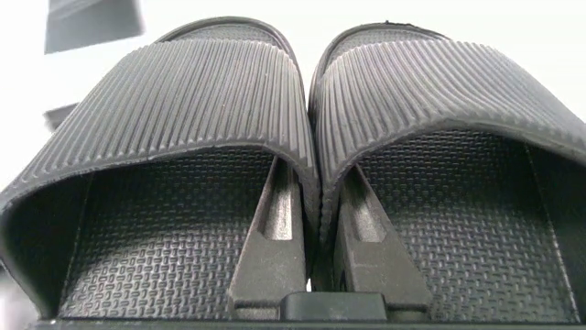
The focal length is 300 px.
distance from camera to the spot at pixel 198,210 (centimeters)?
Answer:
Roughly 10.9cm.
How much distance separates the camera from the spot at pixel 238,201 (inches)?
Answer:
Roughly 4.3in.
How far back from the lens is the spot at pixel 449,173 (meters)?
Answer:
Roughly 0.111m.
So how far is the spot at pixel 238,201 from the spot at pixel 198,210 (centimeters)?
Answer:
Roughly 1.5cm.
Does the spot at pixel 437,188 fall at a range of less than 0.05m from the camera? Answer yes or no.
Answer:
No.
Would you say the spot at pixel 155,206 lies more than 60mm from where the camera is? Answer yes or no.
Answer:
Yes.
